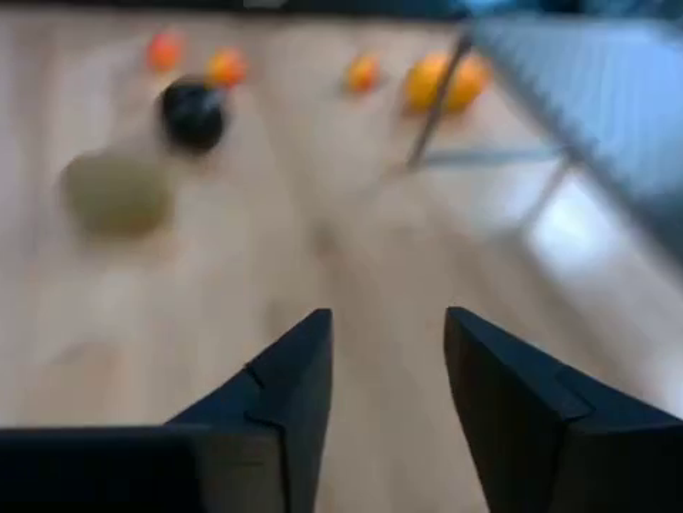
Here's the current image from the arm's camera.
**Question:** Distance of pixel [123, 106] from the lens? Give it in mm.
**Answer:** about 423 mm

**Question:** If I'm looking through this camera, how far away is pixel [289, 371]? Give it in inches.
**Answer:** about 2.9 in

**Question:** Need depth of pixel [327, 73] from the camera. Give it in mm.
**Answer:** about 523 mm

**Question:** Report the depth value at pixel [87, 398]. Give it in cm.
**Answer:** about 25.8 cm

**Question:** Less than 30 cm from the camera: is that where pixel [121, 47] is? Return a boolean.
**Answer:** false

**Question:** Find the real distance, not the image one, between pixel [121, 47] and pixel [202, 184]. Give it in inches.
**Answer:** about 8.7 in

